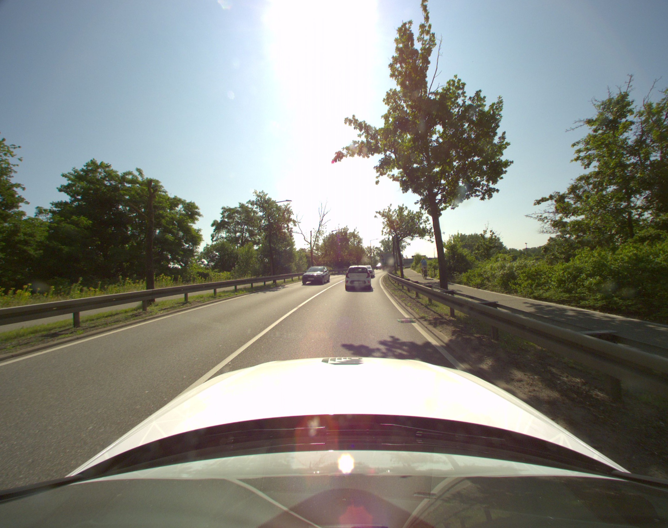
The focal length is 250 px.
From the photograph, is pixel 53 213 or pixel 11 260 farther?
pixel 53 213

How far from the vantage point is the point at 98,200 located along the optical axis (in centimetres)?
2227

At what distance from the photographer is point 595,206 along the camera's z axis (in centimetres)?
781

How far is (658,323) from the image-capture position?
4.86m

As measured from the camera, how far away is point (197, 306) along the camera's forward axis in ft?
30.7

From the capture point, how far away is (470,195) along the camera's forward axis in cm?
902

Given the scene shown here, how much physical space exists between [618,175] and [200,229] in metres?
32.1

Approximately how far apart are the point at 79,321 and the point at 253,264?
23.7 meters

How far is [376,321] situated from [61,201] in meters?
31.9

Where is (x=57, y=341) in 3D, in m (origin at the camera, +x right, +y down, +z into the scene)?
(-5.56, 1.55, 4.95)

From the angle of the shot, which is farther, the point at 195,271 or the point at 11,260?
the point at 195,271

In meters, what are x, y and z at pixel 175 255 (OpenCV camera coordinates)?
(-15.73, -0.71, 24.11)

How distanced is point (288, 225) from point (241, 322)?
1717 cm

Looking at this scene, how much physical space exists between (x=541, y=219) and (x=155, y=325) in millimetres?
20149

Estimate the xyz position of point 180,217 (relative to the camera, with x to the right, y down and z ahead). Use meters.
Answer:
(-15.95, -4.49, 25.20)

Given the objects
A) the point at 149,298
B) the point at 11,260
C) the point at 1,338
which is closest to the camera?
the point at 1,338

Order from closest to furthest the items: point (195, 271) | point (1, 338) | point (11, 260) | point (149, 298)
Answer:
point (1, 338)
point (149, 298)
point (11, 260)
point (195, 271)

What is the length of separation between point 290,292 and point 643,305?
12598 millimetres

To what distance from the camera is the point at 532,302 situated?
7.85m

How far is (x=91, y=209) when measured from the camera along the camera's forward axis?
21.8 meters

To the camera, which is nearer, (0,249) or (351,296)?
(351,296)

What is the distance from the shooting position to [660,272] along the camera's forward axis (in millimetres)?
5382

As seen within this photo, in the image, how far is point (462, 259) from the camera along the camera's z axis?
55.9ft
